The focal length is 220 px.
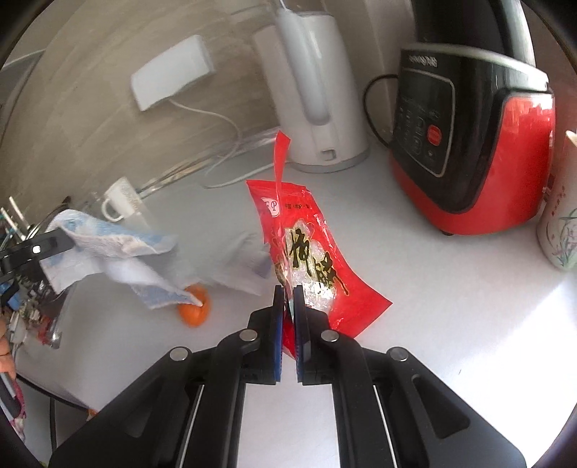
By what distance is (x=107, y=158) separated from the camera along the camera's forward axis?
1.558 ft

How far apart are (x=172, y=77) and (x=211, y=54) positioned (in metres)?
0.102

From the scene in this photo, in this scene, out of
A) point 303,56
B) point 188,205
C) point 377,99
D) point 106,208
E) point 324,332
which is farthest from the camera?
point 106,208

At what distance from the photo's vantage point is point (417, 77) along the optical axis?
0.155 metres

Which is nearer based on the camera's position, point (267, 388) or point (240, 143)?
point (267, 388)

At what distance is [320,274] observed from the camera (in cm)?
13.4

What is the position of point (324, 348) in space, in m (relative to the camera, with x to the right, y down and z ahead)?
(0.014, 0.042, 0.074)

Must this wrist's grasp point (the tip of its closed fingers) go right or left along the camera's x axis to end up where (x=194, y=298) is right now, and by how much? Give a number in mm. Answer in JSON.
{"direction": "left", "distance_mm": 90}

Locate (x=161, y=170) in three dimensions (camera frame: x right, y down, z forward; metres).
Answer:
(-0.358, -0.190, 0.540)

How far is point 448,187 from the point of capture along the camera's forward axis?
16.4 centimetres

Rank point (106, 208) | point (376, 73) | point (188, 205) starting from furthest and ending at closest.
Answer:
point (106, 208), point (188, 205), point (376, 73)

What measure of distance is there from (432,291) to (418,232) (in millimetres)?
74

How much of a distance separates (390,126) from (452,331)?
1.066ft

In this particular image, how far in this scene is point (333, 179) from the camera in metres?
0.327

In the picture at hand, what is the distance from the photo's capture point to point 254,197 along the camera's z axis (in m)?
0.143

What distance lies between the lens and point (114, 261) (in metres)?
0.126

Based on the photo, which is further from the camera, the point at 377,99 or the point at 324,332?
the point at 377,99

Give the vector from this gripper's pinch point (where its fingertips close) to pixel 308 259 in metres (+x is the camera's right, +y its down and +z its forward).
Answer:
(0.011, -0.023, 0.003)

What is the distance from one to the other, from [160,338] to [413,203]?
0.351 meters

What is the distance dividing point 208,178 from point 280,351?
47.5 centimetres

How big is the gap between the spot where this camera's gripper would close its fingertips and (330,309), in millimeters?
27

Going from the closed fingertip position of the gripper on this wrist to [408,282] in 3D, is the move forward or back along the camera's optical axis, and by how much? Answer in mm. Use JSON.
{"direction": "forward", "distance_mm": 51}

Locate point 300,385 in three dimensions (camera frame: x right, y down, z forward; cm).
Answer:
(1.0, 11.9, 14.9)

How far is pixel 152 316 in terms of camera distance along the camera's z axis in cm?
24.0

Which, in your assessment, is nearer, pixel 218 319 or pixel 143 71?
pixel 218 319

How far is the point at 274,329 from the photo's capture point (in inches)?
3.32

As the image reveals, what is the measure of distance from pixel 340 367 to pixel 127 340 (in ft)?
0.997
